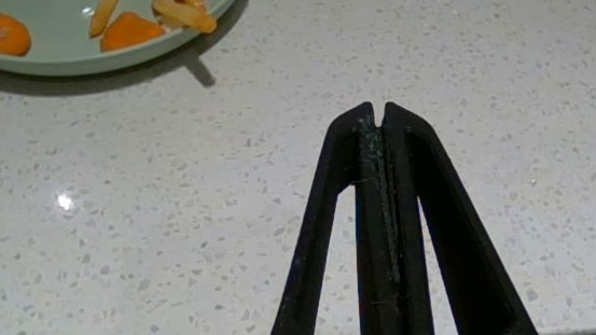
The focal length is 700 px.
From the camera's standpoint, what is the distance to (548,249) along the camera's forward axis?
1.029ft

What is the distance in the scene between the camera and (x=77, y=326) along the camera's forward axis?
0.288m

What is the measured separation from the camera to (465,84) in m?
0.382

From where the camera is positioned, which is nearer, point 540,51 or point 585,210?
point 585,210

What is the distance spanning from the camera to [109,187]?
1.092 feet

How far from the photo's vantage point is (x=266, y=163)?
1.125 feet

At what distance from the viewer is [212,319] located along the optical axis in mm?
290

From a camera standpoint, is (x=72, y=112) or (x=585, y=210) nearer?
(x=585, y=210)

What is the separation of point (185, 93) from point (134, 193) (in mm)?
69

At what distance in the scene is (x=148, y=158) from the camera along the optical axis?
344 mm

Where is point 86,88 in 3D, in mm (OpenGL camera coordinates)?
(-111, 41, -375)

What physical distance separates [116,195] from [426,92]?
16.9 centimetres

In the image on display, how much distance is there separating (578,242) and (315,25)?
19.1 centimetres

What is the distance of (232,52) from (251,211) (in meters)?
0.112

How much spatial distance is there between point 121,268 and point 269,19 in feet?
0.593

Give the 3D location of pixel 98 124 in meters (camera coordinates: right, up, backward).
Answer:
(-0.101, 0.022, -0.359)

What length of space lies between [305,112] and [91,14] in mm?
142

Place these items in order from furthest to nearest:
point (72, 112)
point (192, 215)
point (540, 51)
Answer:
1. point (540, 51)
2. point (72, 112)
3. point (192, 215)

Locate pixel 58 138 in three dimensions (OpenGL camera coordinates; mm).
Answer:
(-118, 14, -352)

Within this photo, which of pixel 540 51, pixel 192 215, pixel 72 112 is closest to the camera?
pixel 192 215

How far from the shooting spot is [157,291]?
0.298 m

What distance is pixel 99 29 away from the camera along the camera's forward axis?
0.390m
